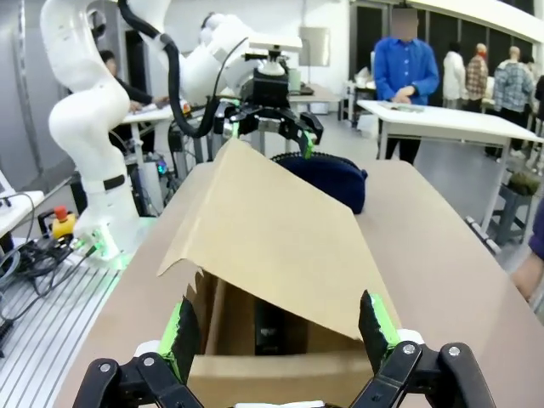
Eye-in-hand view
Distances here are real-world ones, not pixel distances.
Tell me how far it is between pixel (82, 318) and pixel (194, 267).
0.305 meters.
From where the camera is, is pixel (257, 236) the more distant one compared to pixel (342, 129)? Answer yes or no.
No.
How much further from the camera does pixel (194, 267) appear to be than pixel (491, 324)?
0.136 meters.
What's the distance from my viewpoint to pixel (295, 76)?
1.978 meters.
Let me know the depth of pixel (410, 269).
0.419 meters.
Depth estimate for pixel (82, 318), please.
0.511 meters.
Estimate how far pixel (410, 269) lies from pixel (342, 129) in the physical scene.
4.377 meters.
